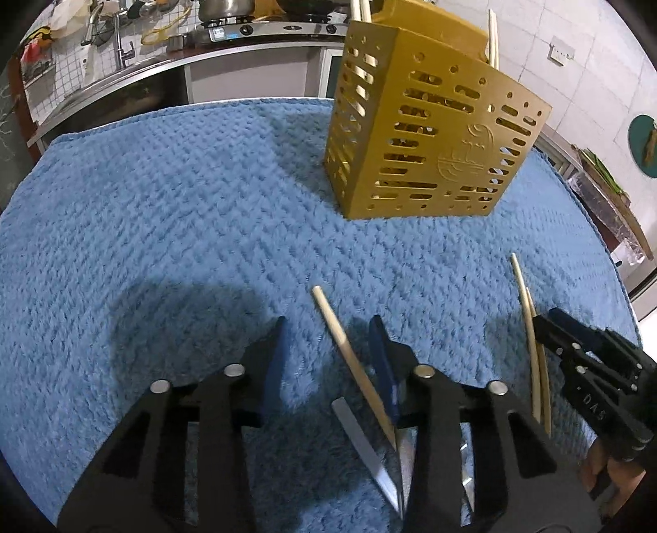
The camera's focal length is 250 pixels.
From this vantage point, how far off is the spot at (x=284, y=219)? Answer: around 169 mm
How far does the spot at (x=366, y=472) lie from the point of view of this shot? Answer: around 90 mm
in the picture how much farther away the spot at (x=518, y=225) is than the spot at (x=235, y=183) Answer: around 33 mm
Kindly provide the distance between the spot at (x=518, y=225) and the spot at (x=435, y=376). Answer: around 236 mm
